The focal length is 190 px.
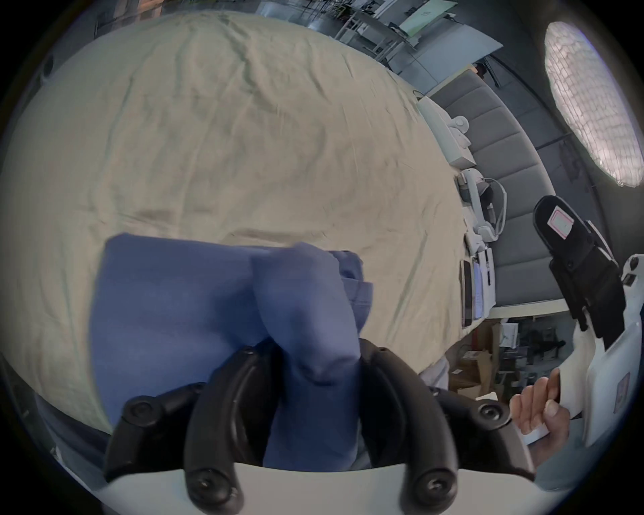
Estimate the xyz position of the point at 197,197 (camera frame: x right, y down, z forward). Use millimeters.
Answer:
(-110, -53, 139)

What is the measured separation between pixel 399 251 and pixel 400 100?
567 mm

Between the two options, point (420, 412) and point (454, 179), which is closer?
point (420, 412)

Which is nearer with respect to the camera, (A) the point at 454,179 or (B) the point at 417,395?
(B) the point at 417,395

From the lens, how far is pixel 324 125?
236 millimetres

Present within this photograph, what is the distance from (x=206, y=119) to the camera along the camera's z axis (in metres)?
0.150

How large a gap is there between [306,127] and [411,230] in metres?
0.223

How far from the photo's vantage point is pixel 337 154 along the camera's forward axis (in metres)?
0.235

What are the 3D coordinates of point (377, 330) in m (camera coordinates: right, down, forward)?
(0.066, 0.086, 0.211)

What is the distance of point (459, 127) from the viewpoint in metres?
0.461

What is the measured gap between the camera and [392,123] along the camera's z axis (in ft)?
1.162

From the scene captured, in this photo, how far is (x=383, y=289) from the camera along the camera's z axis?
0.229m

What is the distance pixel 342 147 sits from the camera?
9.60 inches

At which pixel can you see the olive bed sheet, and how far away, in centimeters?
[243, 140], 17.0 centimeters

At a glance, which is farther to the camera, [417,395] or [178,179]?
[178,179]

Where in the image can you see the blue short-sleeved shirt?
[194,305]

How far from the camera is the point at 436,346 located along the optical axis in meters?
0.271

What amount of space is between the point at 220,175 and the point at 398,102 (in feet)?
1.963

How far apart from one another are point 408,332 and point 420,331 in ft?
0.113
